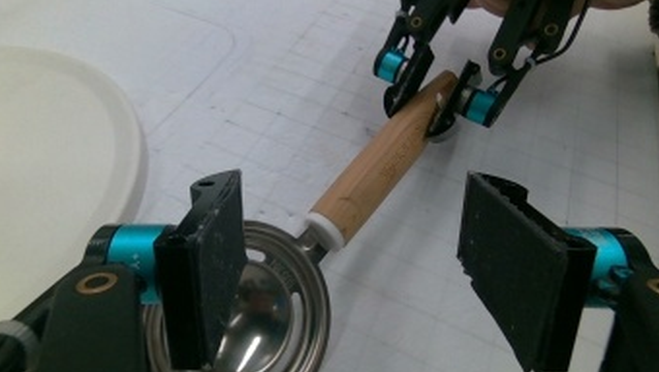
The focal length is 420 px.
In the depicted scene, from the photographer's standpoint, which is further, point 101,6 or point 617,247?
point 101,6

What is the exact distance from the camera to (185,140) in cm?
23.2

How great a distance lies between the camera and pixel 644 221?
8.83 inches

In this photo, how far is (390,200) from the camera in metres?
0.218

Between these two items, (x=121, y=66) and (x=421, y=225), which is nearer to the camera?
(x=421, y=225)

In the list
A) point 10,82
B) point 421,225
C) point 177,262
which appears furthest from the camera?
point 10,82

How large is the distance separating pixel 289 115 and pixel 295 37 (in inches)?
3.18

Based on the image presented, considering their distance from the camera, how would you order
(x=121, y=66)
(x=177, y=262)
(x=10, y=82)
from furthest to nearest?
(x=121, y=66), (x=10, y=82), (x=177, y=262)

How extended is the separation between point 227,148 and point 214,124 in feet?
0.067

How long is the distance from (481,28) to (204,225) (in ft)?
1.027

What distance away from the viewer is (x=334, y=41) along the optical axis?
30.0 cm

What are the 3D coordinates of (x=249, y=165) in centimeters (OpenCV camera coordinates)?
(-4.3, -1.1, 22.4)

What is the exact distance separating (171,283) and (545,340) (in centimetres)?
6.7

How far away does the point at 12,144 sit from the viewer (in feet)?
0.676

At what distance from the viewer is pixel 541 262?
76 millimetres

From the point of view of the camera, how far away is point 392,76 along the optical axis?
21.4 centimetres

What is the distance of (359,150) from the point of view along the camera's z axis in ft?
0.780

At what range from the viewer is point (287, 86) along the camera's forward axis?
266mm

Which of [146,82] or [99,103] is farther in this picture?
[146,82]

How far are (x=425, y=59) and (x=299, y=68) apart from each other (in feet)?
0.315

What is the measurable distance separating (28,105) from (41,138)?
0.030 m

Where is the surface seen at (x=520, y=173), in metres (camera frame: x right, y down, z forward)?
(0.106, -0.007, 0.237)

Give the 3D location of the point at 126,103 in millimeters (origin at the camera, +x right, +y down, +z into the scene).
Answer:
(-114, -46, 231)
